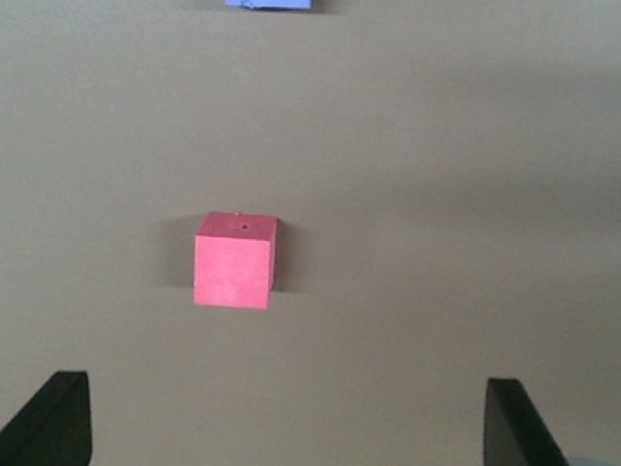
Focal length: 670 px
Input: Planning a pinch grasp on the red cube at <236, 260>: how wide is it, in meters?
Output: 0.065 m.
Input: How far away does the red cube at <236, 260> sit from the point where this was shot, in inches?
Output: 21.1 in.
